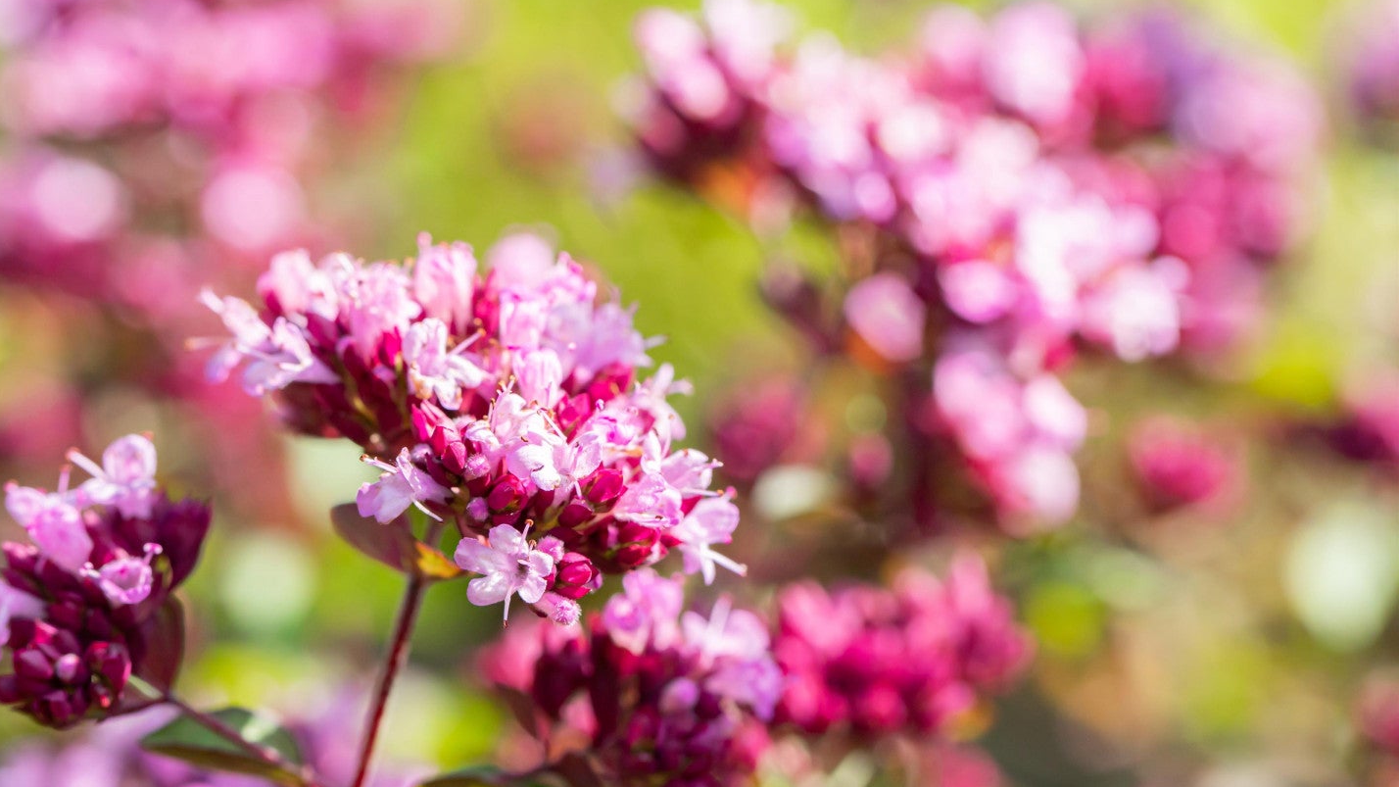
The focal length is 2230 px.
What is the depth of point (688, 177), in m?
0.17
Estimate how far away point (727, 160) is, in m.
0.17
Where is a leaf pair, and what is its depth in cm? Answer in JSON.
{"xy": [391, 544], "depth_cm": 12.4}
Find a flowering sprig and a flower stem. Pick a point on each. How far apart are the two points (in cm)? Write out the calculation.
Flowering sprig: at (488, 414), depth: about 11.8 cm
Flower stem: at (366, 751), depth: about 12.6 cm
Difference across the image: about 2.0 cm
Depth difference = 12.6 - 11.8 = 0.8 cm
Distance = sqrt(difference across the image^2 + depth difference^2) = sqrt(2.0^2 + 0.8^2) = 2.2 cm
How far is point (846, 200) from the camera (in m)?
0.16
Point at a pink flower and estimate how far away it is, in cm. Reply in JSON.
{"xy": [264, 351], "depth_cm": 12.3}
